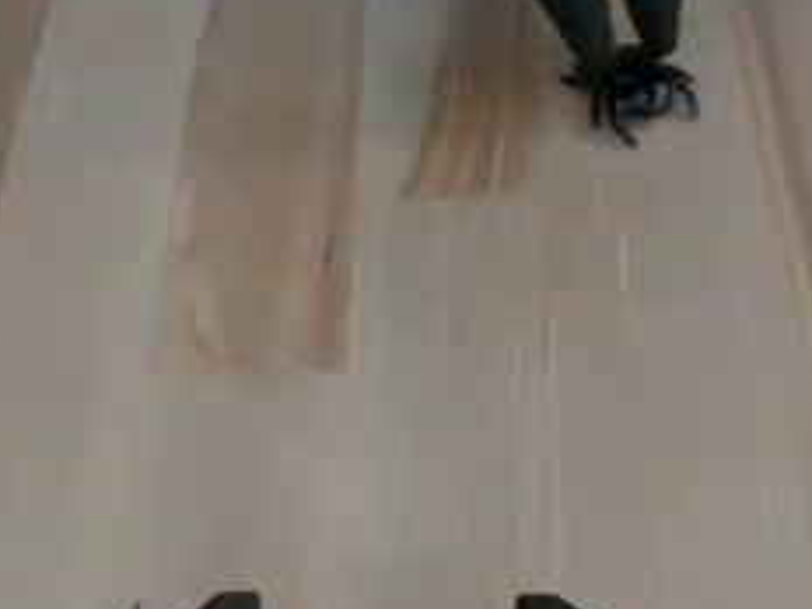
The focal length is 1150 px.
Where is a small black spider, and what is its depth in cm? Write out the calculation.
Pixel: (638, 85)
Edges: (588, 116), (686, 70)
Size in pixels = √((686 - 588)² + (116 - 70)²) = 108 px
True size ≈ 2.7 cm
Distance from the camera = focal length × true size / size in pixels = 1150 × 2.7 / 108 = 28.8 cm
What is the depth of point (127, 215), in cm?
26.9
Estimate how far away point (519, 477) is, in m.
0.221
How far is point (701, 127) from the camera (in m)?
0.263
